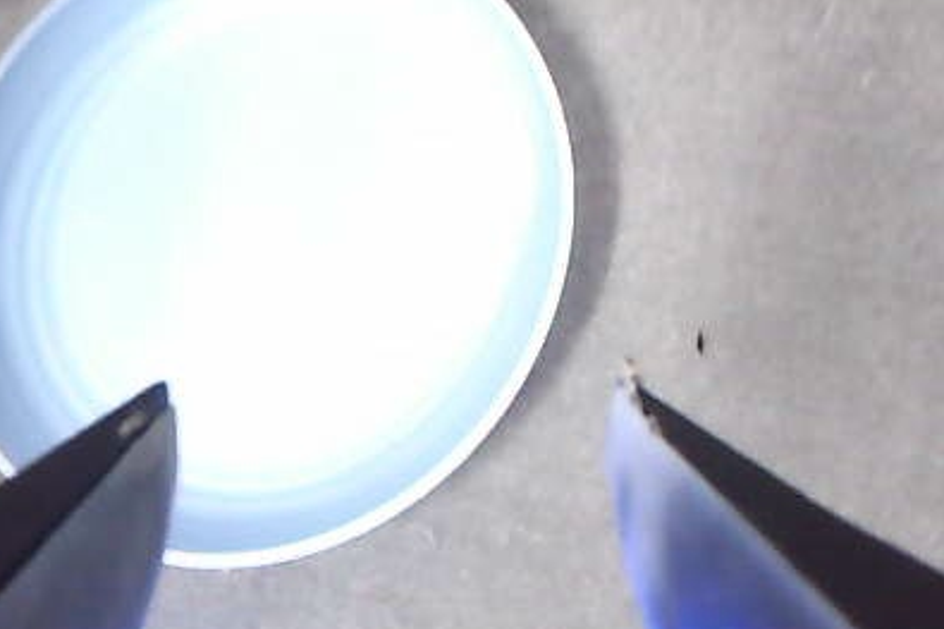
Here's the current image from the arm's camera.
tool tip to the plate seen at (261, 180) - 8.4 in
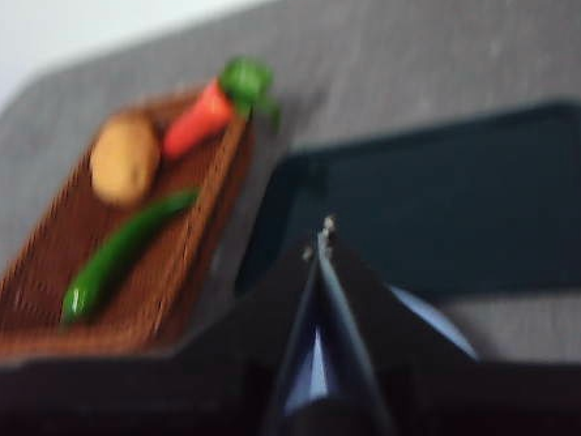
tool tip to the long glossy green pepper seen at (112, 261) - 15.5 in
